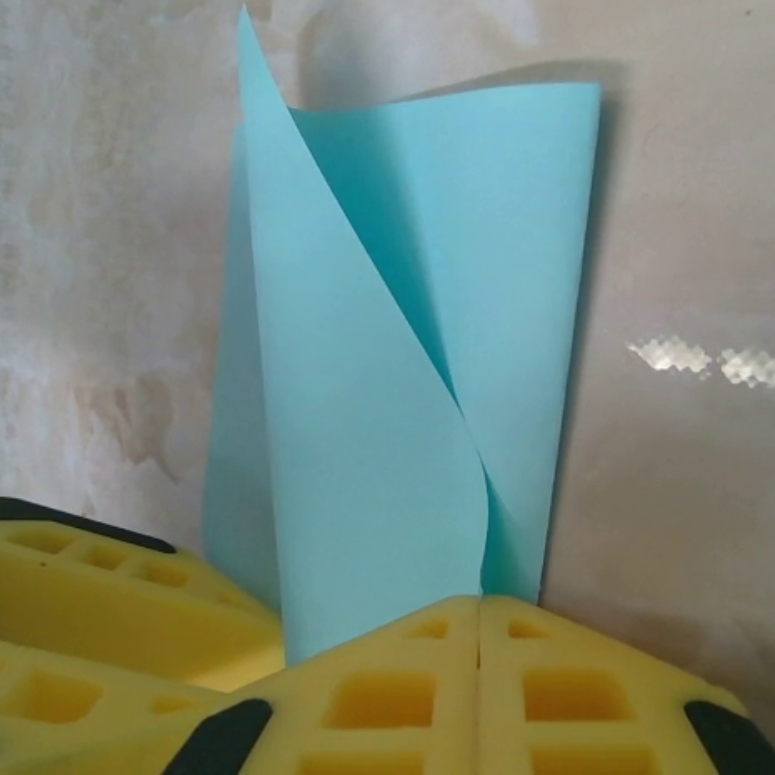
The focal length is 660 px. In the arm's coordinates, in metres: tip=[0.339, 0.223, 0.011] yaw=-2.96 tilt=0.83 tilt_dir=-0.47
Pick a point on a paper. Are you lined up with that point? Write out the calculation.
Paper: pixel (417, 225)
Going straight down, the gripper lands at: (498, 623)
Offset right in the image ≈ -0.008 m
Offset up in the image ≈ 0.058 m
Image right, in the arm's axes = (cos(yaw), sin(yaw)) = (cos(-2.96), sin(-2.96)) = (-0.984, -0.181)
Image up, in the arm's axes = (-sin(yaw), cos(yaw)) = (0.181, -0.984)
Move = offset right * image right + offset up * image up = -0.008 * (-0.984, -0.181) + 0.058 * (0.181, -0.984) = (0.018, -0.056) m
Target = tip + move = (0.339, 0.223) + (0.018, -0.056) = (0.357, 0.167) m
Length of the move = sqrt(0.018^2 + (-0.056)^2) = 0.059 m
Lined up (within 0.02 m)? 0.059 >= 0.02, so no
